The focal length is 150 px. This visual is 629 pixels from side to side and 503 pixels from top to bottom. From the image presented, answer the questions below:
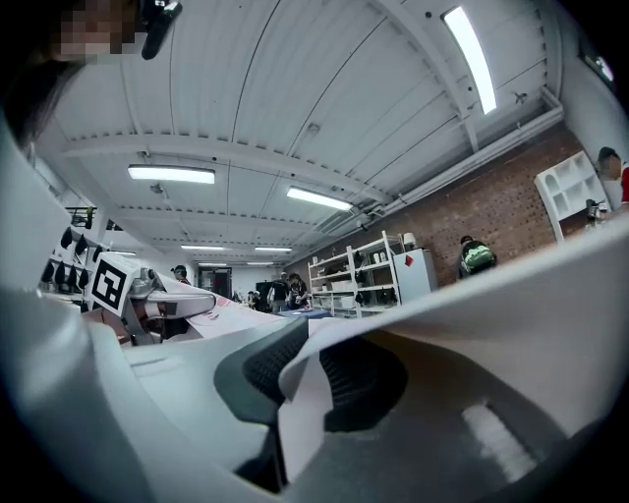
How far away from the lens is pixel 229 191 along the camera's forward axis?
7.541 ft

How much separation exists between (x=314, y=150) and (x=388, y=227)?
2.328 metres

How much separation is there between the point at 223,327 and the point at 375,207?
3.295 m

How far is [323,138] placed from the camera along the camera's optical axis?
1593 mm

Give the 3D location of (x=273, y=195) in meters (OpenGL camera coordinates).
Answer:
(-0.767, 0.934, -2.646)

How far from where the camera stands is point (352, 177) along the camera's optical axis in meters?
2.372

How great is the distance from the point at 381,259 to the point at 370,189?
1352mm

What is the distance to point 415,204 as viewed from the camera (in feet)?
8.559

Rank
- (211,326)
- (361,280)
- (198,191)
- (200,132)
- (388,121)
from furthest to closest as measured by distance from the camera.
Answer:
(361,280)
(198,191)
(388,121)
(200,132)
(211,326)

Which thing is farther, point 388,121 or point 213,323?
point 388,121

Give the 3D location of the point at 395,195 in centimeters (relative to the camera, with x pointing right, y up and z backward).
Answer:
(180.3, 111.3, -298.4)

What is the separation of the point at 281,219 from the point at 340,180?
73.62 inches

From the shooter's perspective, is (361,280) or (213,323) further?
(361,280)

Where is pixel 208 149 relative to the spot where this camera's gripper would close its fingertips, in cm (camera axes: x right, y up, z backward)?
(-118.5, 113.6, -118.1)

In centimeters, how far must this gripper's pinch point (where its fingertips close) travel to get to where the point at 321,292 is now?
423.0

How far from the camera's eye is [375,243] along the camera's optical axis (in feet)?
8.879

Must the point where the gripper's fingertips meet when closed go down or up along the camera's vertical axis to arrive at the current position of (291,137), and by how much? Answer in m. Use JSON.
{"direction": "up", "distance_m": 1.359}

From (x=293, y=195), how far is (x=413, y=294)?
7.902ft

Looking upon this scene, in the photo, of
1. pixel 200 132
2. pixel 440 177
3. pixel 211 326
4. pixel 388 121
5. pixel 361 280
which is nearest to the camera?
pixel 211 326

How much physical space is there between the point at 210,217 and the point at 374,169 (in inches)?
133.69

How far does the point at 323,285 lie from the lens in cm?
424.2

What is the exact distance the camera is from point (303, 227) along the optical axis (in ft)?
12.903

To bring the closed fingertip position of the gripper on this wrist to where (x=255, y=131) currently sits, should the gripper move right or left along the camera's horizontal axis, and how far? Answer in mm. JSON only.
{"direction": "left", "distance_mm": 672}

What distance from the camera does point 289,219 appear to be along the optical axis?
3.638 meters

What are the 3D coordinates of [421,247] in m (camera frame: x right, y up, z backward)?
(2.053, -0.025, -2.508)

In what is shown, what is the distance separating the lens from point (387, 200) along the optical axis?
287.2 cm

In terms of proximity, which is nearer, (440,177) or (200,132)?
(200,132)
